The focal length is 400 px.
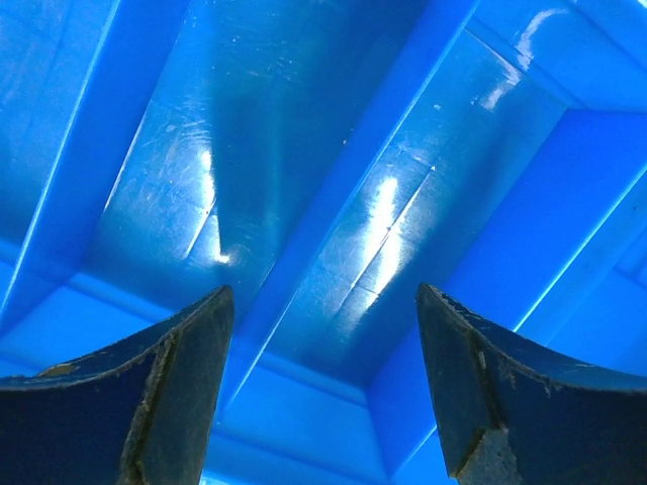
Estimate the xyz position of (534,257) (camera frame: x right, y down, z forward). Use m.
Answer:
(0.085, 0.005, 0.162)

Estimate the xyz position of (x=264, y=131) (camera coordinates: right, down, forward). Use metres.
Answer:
(-0.028, -0.049, 0.173)

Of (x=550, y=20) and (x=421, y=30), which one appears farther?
(x=421, y=30)

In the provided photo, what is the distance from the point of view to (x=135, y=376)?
0.075 m

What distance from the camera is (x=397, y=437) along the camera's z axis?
0.184 m

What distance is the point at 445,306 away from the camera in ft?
0.384

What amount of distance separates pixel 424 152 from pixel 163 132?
116 mm

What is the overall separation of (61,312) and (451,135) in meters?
0.184

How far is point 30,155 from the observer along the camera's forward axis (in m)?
0.165

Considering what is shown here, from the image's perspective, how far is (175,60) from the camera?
15.9 centimetres

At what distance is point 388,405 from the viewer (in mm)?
202

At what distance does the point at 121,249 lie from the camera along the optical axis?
0.184 m

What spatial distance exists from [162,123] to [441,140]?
12.4 cm

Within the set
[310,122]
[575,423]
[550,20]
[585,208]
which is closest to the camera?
[575,423]

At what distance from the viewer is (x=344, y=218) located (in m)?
0.193

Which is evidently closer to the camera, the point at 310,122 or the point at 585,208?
the point at 585,208

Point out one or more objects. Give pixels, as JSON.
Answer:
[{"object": "blue divided tray", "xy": [334, 202]}]

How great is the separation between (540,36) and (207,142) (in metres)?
0.135
